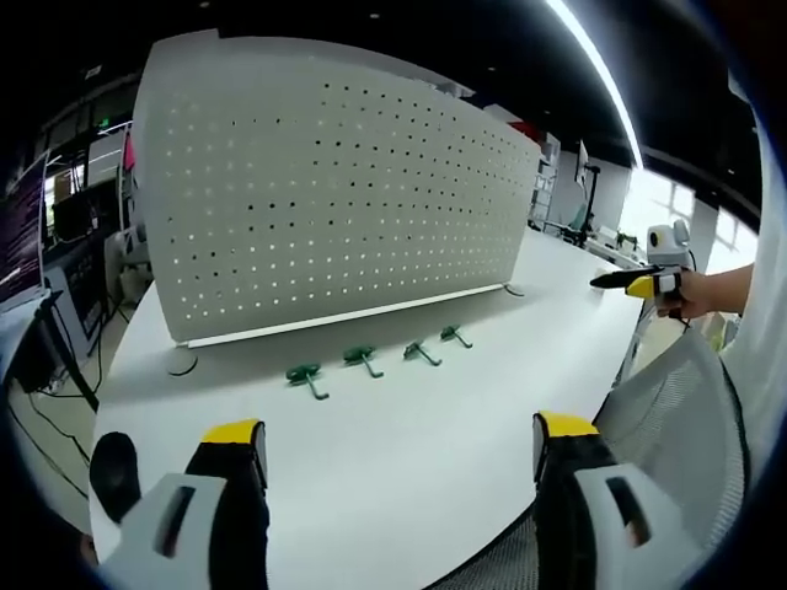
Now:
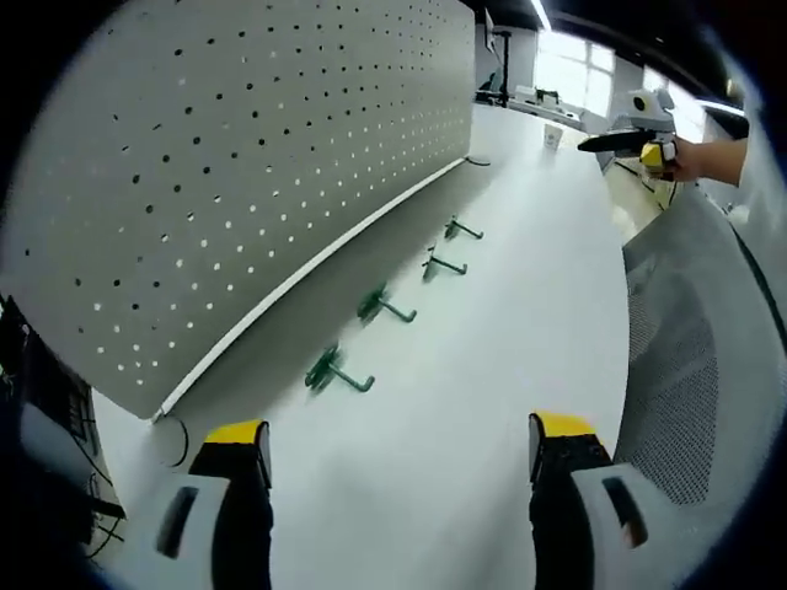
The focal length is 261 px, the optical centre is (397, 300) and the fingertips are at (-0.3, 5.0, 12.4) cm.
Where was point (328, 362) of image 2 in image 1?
[307, 372]
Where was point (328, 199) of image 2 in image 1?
[364, 279]
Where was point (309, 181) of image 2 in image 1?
[354, 260]
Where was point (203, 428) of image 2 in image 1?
[208, 367]
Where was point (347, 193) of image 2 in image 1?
[380, 280]
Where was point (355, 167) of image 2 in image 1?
[393, 263]
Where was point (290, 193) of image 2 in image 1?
[338, 264]
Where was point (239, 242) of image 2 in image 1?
[294, 277]
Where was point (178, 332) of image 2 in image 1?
[231, 307]
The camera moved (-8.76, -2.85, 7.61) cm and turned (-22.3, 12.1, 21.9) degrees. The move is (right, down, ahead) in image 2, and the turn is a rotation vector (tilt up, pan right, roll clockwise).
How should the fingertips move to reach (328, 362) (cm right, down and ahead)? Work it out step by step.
In image 1: (307, 372)
Lens distortion: small
With the camera's turn undone = (307, 372) rotated by (22.3, -12.1, -21.9) degrees = (264, 312)
Parallax in x = 264 - 328 = -64 px
Pixels from centre = 264 - 397 = -133 px
Depth = (focal length * move right - pixels from centre * move ahead) / parallax = (261 * (-8.76) - (-133) * 7.61) / (-64) = (-2286.36 - (-1012.13)) / (-64) = -1274.23 / (-64) = 19.9 cm
Right of the camera ≈ -5.5 cm
Down from the camera ≈ 4.9 cm
Offset = (right, down, depth) - fingertips = (-5.5, 4.9, 19.9) - (-0.3, 5.0, 12.4) = (-5.2, -0.1, 7.5) cm
Would the fingertips close on that exact spot? no
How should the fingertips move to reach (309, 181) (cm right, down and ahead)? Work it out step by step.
In image 1: (354, 260)
Lens distortion: too large to triangulate
Estimated depth ≈ 22.4 cm
Right of the camera ≈ -8.6 cm
Down from the camera ≈ -11.6 cm
Offset = (right, down, depth) - fingertips = (-8.6, -11.6, 22.4) - (-0.3, 5.0, 12.4) = (-8.3, -16.6, 10.0) cm
Would the fingertips close on that exact spot? no
